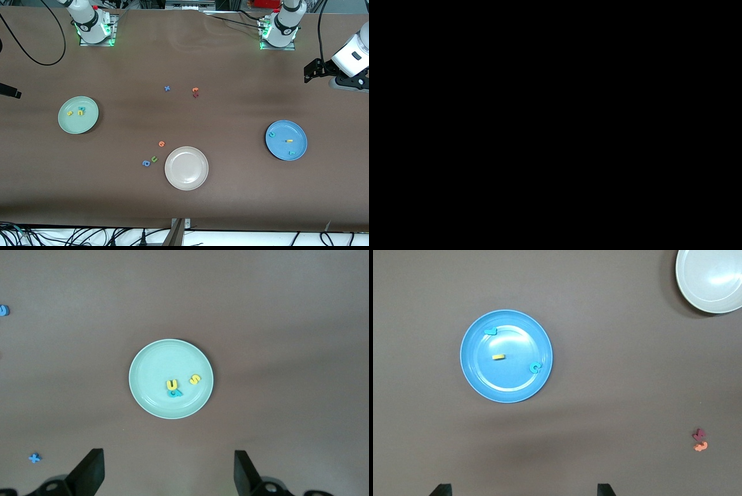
Which way is the blue plate at pixel (514, 377) from the hand, and how far along each of the hand's axes?
[1] 4.9 centimetres to the right / 6.9 centimetres down / 39.1 centimetres forward
[2] 4.9 centimetres to the left / 6.9 centimetres down / 39.1 centimetres forward
[3] 4.9 centimetres to the right / 6.9 centimetres up / 39.1 centimetres forward
[4] 4.9 centimetres to the left / 6.9 centimetres up / 39.1 centimetres forward
Answer:
4
